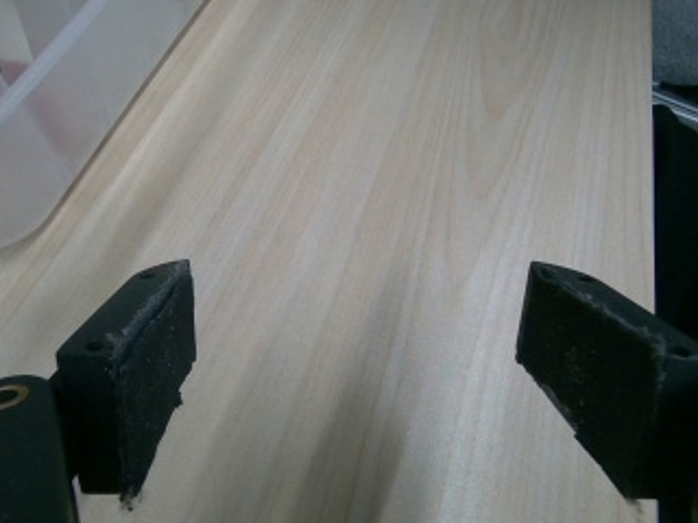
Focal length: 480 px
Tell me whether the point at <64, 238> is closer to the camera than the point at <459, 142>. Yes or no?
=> yes
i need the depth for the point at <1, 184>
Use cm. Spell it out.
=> eleven centimetres
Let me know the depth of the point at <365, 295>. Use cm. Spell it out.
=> fifteen centimetres
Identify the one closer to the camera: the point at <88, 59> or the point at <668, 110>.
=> the point at <88, 59>
